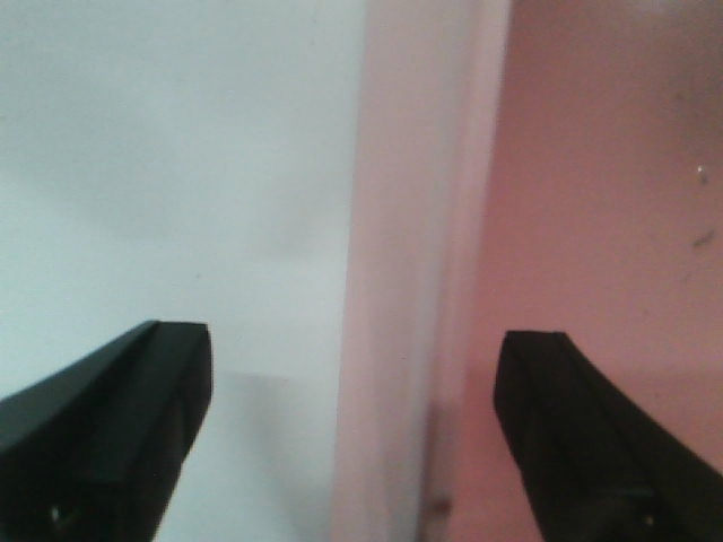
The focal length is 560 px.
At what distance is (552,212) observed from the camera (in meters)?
0.167

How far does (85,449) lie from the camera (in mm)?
77

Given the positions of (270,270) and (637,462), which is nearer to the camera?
(637,462)

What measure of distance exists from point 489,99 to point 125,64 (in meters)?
0.100

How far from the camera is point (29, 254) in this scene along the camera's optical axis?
0.153 m

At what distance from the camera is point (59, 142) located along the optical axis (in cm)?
15.2

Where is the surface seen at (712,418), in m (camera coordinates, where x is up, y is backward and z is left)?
(-0.057, -0.186, -0.120)

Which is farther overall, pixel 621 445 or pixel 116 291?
pixel 116 291

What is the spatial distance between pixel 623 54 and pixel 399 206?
0.086 meters

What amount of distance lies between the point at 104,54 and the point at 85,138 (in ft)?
0.075

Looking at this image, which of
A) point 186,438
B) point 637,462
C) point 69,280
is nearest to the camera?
point 637,462

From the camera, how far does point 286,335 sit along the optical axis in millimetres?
176

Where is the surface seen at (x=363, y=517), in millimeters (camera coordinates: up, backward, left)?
(-76, -158, -4)

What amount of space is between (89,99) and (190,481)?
121 millimetres

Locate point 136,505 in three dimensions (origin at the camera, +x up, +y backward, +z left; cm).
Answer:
(-3.5, -7.7, 2.9)

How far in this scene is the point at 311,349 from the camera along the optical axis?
175 mm

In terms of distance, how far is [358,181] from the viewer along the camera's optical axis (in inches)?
6.24

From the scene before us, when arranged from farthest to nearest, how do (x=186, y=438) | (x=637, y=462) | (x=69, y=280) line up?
1. (x=69, y=280)
2. (x=186, y=438)
3. (x=637, y=462)

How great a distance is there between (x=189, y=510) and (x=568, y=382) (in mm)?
141

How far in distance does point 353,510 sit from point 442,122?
11.8 cm

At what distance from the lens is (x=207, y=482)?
185mm

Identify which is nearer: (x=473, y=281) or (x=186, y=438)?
(x=186, y=438)

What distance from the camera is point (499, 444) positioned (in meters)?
0.188
